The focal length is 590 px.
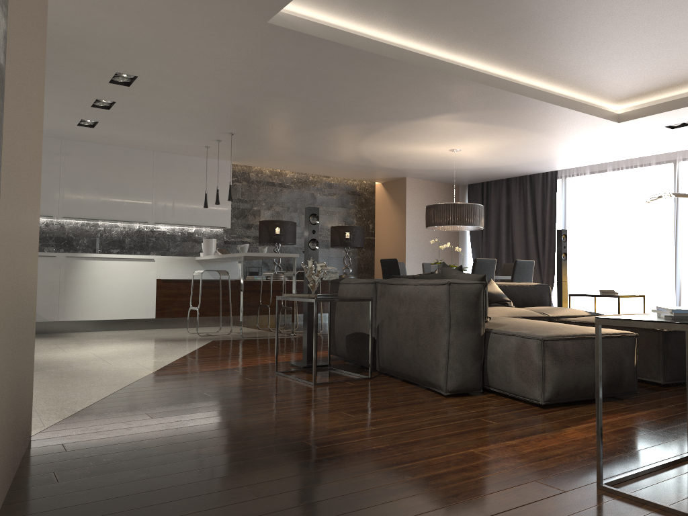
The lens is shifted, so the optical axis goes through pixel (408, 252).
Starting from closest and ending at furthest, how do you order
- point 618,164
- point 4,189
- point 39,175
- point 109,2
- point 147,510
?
point 4,189, point 147,510, point 39,175, point 109,2, point 618,164

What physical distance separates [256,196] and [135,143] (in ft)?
7.12

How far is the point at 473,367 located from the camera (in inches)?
137

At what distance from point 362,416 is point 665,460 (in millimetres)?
1395

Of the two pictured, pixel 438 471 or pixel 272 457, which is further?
pixel 272 457

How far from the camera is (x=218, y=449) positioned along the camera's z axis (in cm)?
237

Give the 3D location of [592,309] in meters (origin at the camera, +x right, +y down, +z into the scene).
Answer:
(2.95, 0.92, 9.53)

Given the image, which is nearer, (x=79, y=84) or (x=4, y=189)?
(x=4, y=189)

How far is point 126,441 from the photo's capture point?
2.46 metres

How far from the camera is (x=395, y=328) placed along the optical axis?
3.96 m

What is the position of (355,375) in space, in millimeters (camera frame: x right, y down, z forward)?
(-381, 879, 4221)

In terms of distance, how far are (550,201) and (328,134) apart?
4331mm

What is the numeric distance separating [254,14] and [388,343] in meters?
2.44

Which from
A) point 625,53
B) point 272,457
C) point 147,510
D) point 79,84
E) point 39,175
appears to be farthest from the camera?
point 79,84

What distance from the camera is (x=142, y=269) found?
792 centimetres

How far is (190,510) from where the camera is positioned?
1735 millimetres

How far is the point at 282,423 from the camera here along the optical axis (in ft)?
9.18

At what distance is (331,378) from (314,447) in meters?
1.70

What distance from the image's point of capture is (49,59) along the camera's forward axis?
4922mm

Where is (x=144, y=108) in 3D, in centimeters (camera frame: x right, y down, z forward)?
(-283, -153, 631)

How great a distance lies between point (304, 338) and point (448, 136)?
3679mm

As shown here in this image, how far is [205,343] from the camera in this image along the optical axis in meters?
6.27

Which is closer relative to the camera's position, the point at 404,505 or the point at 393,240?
the point at 404,505
